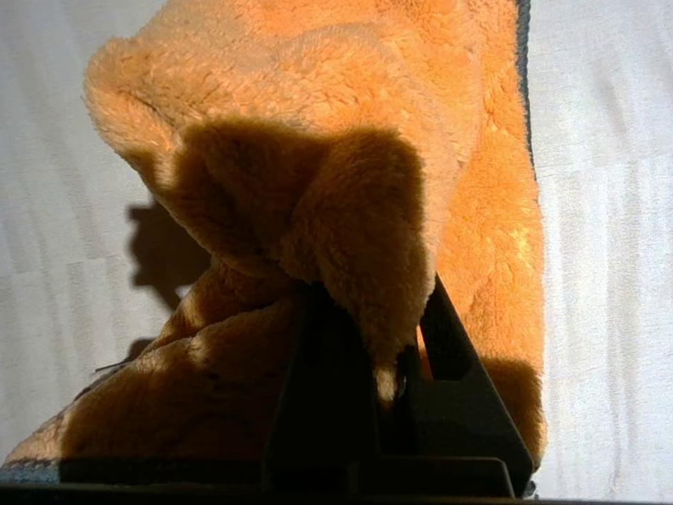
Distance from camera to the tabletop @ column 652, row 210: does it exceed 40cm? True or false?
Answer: false
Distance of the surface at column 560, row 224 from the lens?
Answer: about 14.9cm
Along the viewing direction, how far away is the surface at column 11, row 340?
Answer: about 13.1cm
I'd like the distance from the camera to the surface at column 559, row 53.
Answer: about 14.6cm
